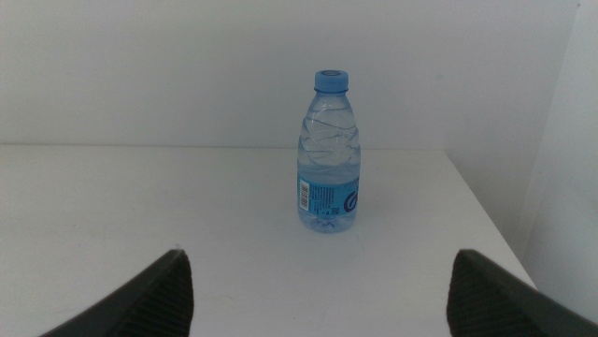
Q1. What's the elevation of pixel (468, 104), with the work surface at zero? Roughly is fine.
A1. 8 centimetres

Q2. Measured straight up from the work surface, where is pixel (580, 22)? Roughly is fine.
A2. 20 centimetres

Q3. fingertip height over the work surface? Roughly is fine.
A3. 18 centimetres

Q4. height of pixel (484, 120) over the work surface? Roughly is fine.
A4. 6 centimetres

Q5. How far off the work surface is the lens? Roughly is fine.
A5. 26 centimetres

